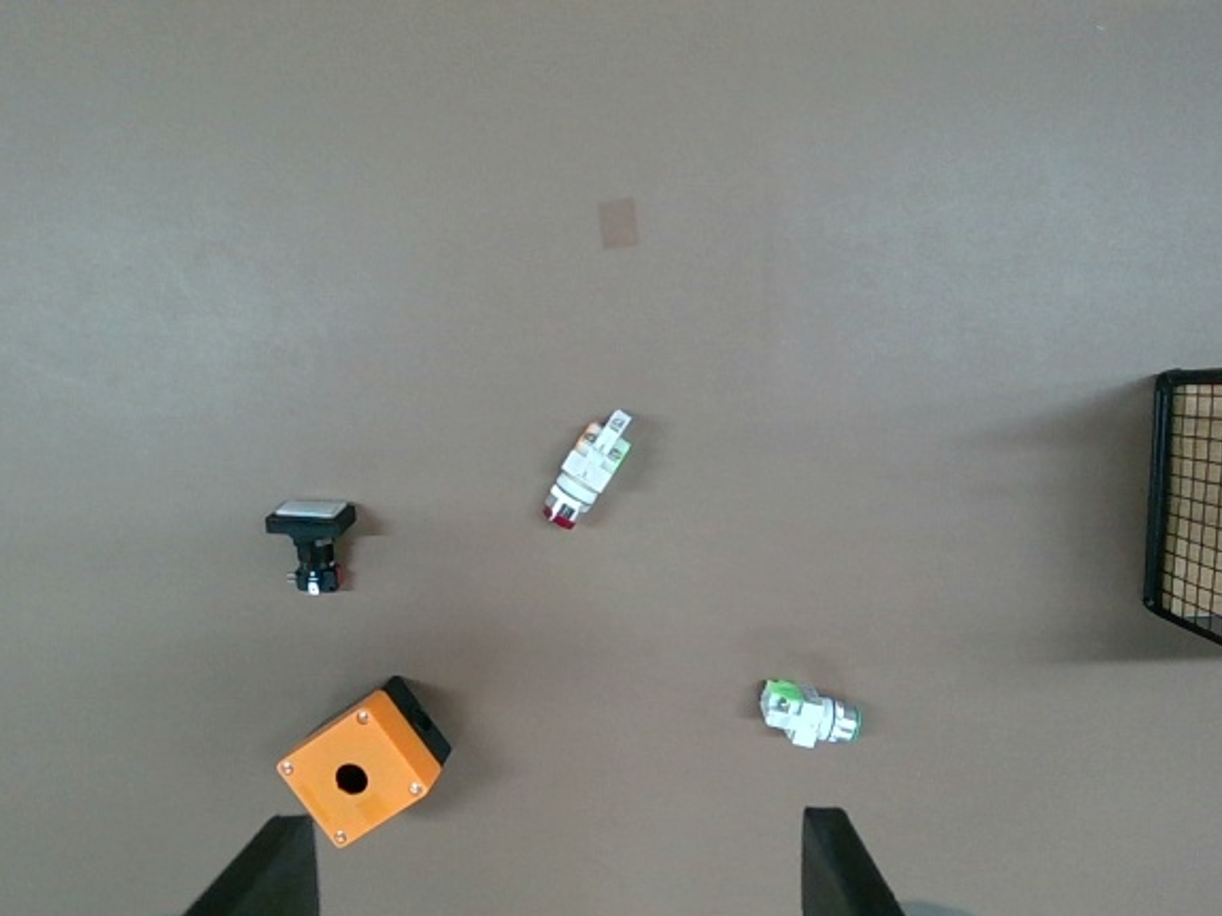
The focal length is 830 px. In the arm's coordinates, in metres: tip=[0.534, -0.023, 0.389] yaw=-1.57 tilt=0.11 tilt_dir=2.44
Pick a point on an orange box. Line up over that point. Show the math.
Orange box: pixel (370, 764)
Spot straight below the gripper: (645, 507)
Error right in the picture: about -0.177 m
Error up in the picture: about -0.154 m
Picture right, in the arm's axes = (cos(yaw), sin(yaw)) = (cos(-1.57), sin(-1.57)) = (0.001, -1.000)
Picture up, in the arm's axes = (-sin(yaw), cos(yaw)) = (1.000, 0.001)
Move = error right * picture right + error up * picture up = -0.177 * (0.001, -1.000) + (-0.154) * (1.000, 0.001) = (-0.154, 0.177) m
New position = tip + move = (0.534, -0.023) + (-0.154, 0.177) = (0.380, 0.154) m
Length of the move = sqrt((-0.154)^2 + 0.177^2) = 0.235 m
Lined up before moving (within 0.02 m)? 0.235 >= 0.02, so no
